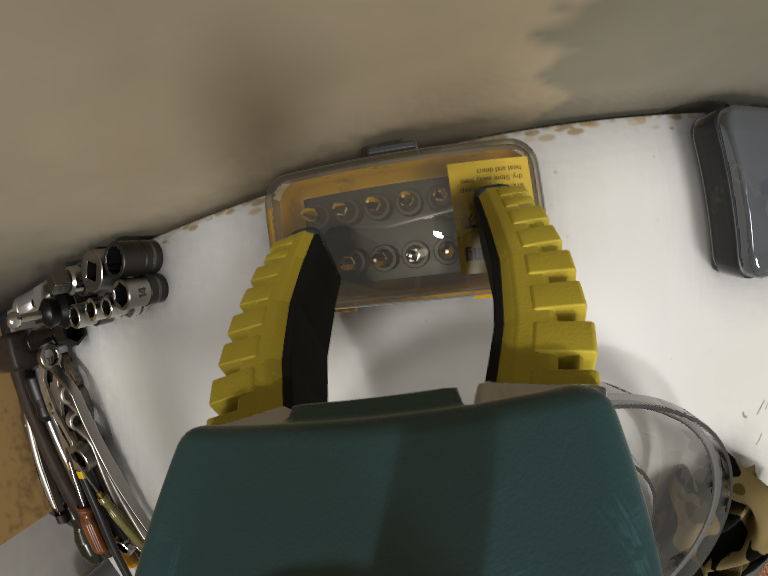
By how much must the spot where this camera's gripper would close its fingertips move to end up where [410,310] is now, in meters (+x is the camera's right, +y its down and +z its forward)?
(0.007, 0.029, 0.056)

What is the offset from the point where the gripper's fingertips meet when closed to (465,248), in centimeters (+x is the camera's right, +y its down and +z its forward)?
(2.6, 0.1, 0.6)

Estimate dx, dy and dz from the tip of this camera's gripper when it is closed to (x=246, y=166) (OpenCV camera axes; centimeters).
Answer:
(-7.0, -3.9, 1.3)

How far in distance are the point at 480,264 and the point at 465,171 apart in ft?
0.127

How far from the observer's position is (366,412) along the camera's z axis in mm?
59

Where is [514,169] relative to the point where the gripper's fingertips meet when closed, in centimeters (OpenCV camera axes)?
(4.6, -3.1, -0.2)

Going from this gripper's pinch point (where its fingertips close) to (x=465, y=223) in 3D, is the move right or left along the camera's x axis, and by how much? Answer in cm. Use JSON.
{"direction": "right", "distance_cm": 2.6}

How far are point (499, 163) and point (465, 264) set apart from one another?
0.044 metres

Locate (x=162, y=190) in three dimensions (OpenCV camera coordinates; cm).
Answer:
(-10.5, -4.6, 14.6)

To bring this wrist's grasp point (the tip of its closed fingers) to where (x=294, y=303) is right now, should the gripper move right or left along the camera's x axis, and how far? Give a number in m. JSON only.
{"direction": "left", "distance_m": 0.033}

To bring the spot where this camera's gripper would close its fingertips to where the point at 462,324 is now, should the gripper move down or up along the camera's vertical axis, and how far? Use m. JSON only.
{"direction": "down", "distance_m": 0.037}

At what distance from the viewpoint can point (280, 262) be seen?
0.122 m

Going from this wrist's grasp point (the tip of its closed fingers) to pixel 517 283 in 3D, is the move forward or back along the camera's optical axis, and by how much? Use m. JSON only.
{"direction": "back", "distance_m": 0.058}

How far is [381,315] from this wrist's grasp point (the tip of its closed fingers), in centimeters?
6.8

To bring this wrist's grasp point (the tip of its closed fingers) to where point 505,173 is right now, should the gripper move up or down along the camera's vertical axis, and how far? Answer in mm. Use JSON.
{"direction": "up", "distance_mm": 30}

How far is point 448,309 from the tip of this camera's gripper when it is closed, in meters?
0.066

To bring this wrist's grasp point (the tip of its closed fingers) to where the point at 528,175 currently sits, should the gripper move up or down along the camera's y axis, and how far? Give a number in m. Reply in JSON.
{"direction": "up", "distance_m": 0.029}

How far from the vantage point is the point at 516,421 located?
0.146 ft

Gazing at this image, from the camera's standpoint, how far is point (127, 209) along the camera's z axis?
153mm
